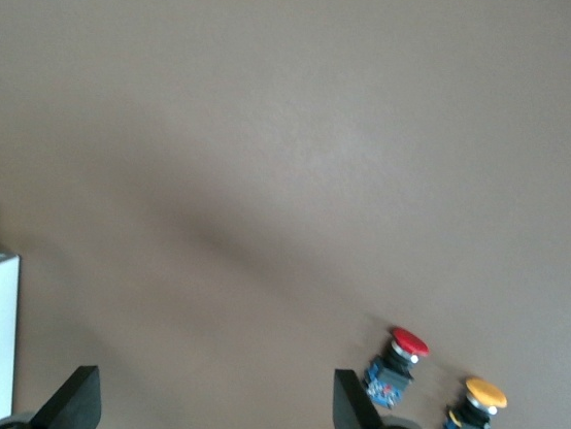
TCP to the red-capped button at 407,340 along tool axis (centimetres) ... 23.5
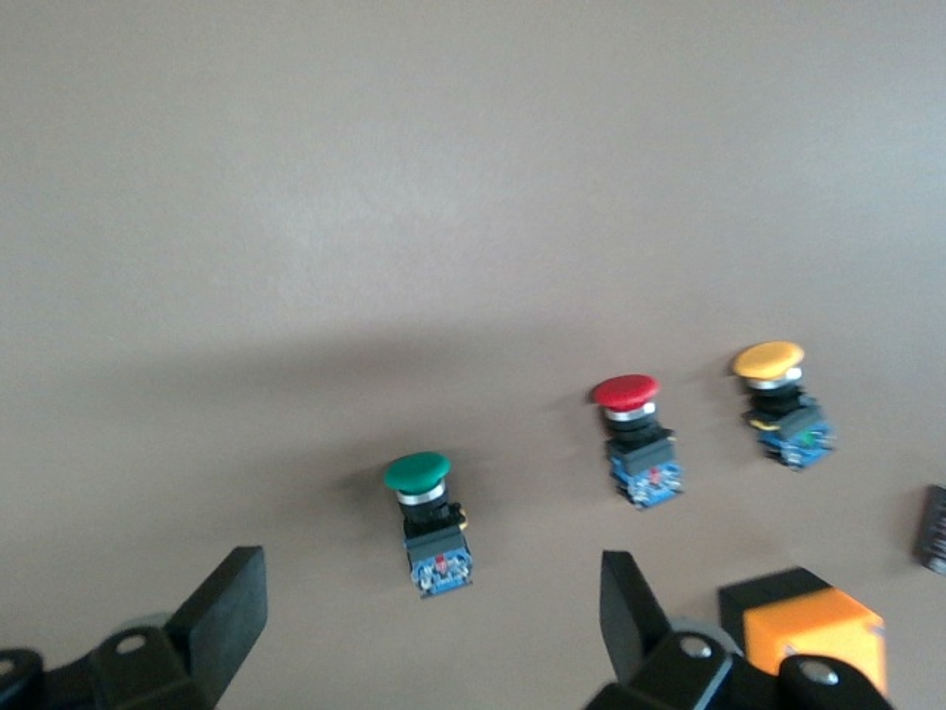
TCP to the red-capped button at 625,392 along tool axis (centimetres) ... 18.5
